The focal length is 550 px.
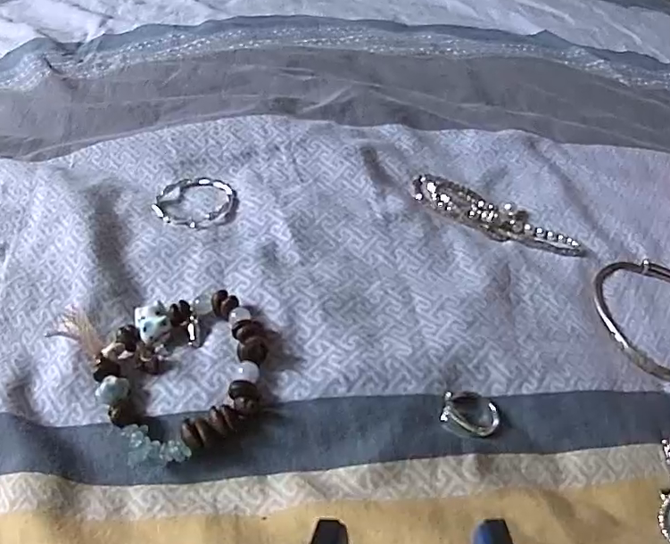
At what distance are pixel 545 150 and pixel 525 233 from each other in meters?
0.09

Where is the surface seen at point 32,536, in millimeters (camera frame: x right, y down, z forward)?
(-99, 75, 139)

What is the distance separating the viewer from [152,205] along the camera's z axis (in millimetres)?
255

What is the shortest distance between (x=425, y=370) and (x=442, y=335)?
1.9 centimetres

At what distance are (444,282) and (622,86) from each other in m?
0.34

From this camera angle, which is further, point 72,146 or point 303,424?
point 72,146

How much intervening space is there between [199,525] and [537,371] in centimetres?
13.3

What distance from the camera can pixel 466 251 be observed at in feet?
0.79

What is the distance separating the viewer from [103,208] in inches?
9.85

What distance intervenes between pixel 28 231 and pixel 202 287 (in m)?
0.11

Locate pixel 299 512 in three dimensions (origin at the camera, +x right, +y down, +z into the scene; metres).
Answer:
(-0.012, 0.070, 0.150)

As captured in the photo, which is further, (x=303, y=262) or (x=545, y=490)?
(x=303, y=262)

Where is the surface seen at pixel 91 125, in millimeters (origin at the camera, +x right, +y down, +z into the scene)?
(-156, -100, 321)

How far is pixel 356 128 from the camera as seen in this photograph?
0.30 meters

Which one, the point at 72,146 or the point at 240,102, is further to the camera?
the point at 240,102

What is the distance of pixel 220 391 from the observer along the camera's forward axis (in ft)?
0.58

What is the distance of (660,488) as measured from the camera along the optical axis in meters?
0.16

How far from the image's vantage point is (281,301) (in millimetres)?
209

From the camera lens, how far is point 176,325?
0.20m

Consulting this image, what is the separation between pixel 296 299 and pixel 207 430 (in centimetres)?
6.5

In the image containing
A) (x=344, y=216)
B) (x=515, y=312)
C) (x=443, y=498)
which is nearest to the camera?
(x=443, y=498)

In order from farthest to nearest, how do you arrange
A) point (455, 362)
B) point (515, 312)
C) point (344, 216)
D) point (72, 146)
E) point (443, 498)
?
point (72, 146)
point (344, 216)
point (515, 312)
point (455, 362)
point (443, 498)

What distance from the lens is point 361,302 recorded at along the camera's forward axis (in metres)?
0.21
